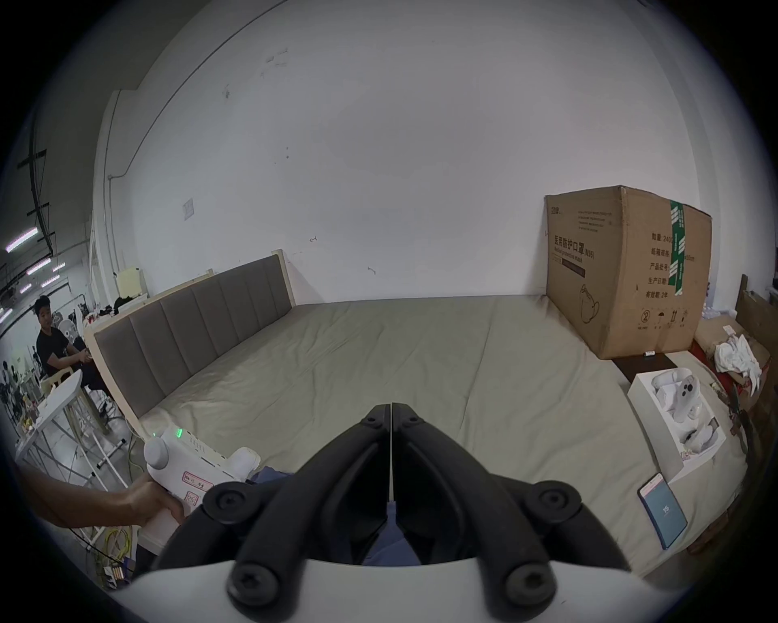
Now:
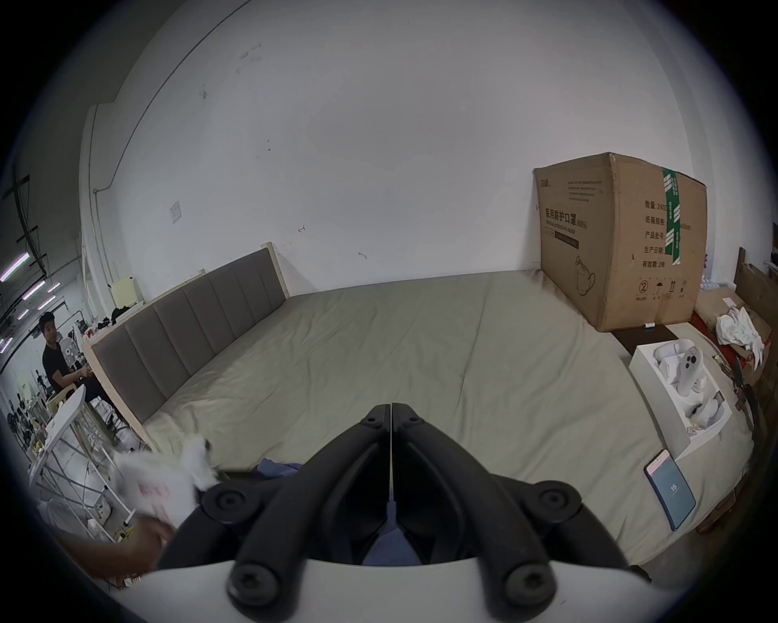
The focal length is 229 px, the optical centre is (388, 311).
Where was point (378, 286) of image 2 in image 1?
[385, 302]
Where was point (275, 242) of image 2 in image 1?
[286, 250]
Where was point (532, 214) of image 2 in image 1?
[540, 240]
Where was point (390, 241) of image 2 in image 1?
[400, 259]
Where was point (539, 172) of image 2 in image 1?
[550, 199]
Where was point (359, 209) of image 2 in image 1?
[372, 224]
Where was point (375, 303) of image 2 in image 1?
[382, 319]
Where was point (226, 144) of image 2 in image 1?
[244, 147]
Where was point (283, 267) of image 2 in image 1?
[291, 275]
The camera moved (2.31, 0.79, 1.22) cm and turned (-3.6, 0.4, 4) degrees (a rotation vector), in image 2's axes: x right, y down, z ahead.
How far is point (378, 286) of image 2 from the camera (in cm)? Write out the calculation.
Match in image 1: (385, 302)
Lens distortion: small
With the camera's turn undone = (385, 302) rotated by (3.6, -0.4, -4) degrees = (382, 288)
Disparity in x = 382 - 378 = 4 px, too small to triangulate
Depth by eye ≈ 117.9 cm
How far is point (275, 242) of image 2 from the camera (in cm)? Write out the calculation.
Match in image 1: (286, 250)
Lens distortion: too large to triangulate
Depth by eye ≈ 128.8 cm
